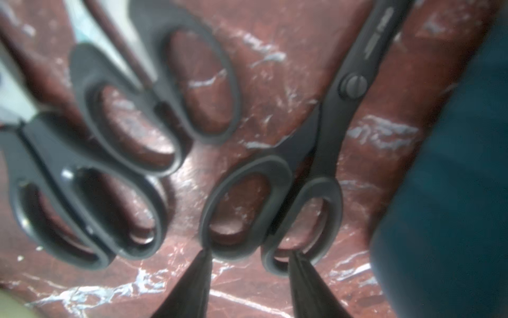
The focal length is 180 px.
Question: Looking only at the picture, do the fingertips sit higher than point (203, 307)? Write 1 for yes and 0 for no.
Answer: 1

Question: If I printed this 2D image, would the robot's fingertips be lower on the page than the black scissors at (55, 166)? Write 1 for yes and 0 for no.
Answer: 1

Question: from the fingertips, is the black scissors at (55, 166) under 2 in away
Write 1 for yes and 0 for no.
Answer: 0

